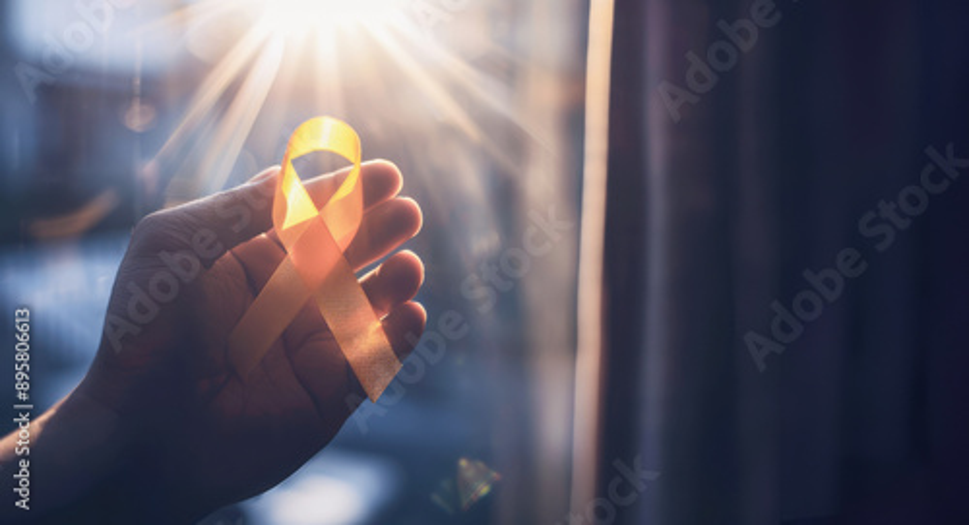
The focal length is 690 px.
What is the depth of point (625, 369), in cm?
29.8
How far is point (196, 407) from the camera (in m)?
0.24
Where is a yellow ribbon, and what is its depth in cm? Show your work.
Location: (318, 266)
Endpoints: (314, 119), (371, 400)
Apparent span = sqrt((371 - 314)^2 + (400 - 119)^2) = 287 px
Actual span ≈ 10.3 cm
Distance = focal length * actual span / apparent span = 690 * 10.3 / 287 = 24.8 cm
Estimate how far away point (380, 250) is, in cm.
26.9
